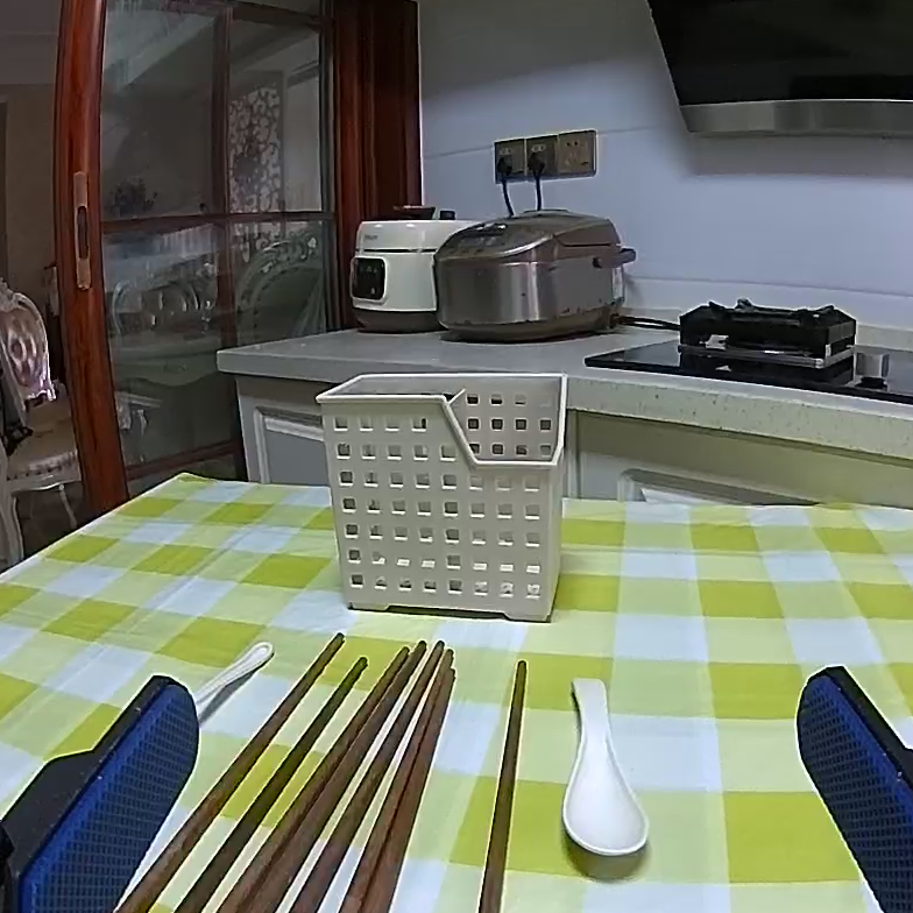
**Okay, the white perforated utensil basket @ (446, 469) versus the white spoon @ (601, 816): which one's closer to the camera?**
The white spoon.

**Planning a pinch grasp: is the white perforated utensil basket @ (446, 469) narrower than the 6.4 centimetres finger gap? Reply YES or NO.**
NO.

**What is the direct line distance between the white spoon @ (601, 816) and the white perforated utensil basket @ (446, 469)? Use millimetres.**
232 millimetres.

